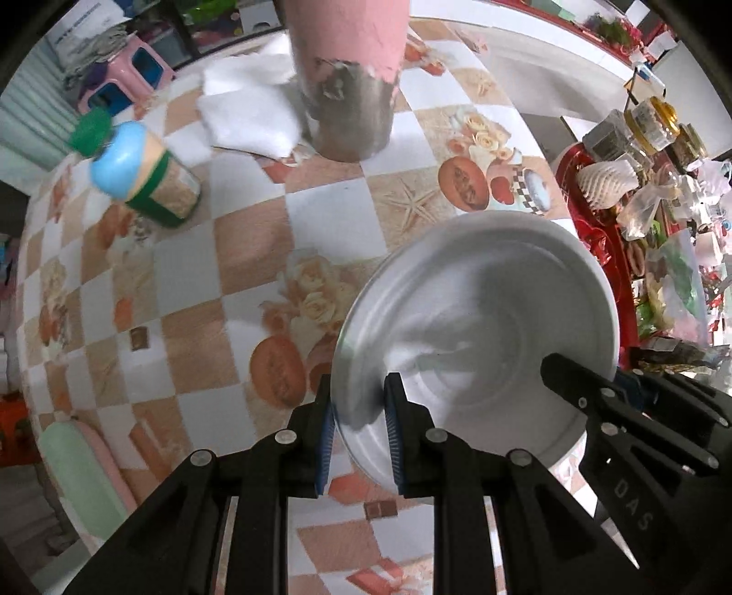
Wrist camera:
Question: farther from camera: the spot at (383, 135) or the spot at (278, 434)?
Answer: The spot at (383, 135).

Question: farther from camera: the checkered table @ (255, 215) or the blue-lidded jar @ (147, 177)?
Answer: The checkered table.

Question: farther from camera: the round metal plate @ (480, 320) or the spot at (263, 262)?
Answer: The spot at (263, 262).

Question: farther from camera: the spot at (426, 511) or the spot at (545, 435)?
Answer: The spot at (426, 511).

